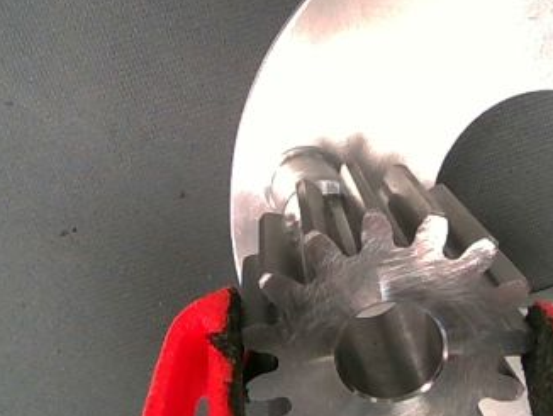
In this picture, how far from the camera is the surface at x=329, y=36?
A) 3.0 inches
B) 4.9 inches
B) 4.9 inches
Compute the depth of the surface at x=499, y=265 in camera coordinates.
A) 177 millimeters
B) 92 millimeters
B) 92 millimeters
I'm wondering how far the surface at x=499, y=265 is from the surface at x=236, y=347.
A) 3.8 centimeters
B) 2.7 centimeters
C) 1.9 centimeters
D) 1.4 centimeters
A) 3.8 centimeters
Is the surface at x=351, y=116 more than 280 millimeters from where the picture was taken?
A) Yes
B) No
B) No
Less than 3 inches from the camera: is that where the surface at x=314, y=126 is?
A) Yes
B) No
B) No
